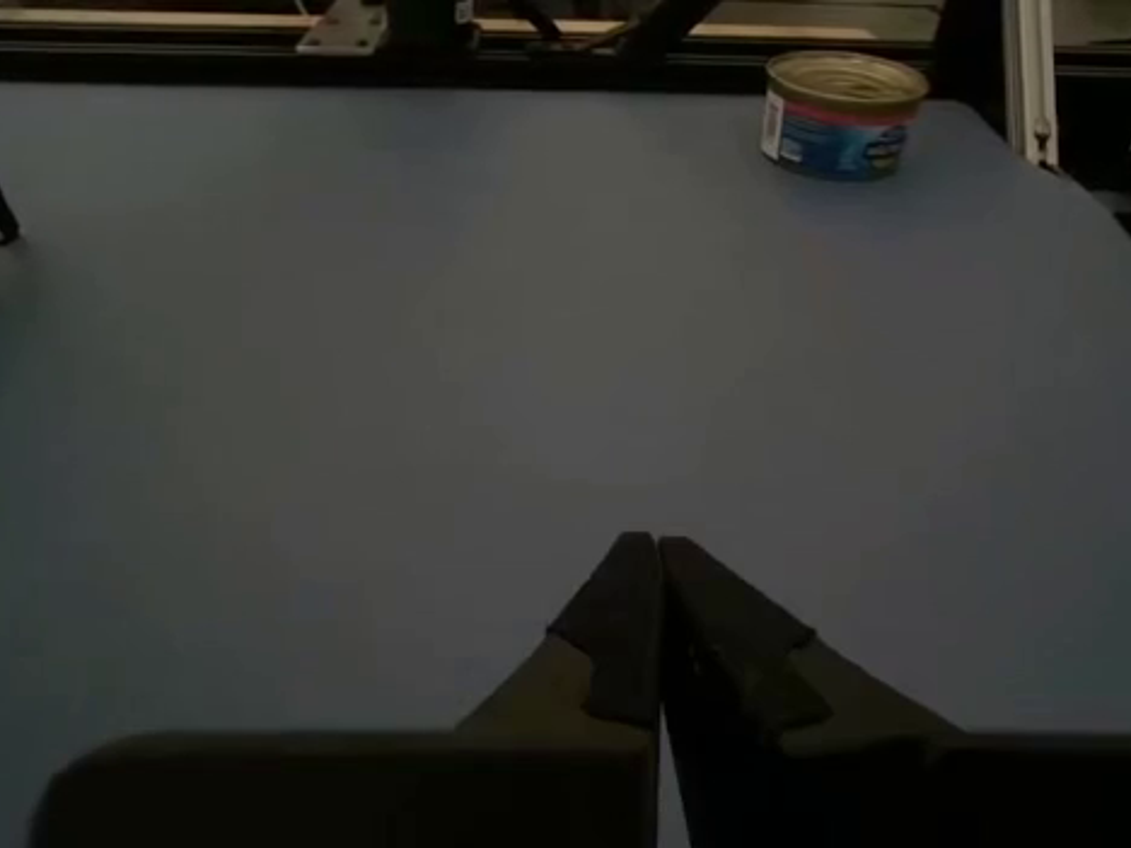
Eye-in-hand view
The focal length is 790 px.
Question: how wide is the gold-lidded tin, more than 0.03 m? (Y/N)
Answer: Y.

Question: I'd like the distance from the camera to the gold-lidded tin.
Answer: Roughly 0.391 m.

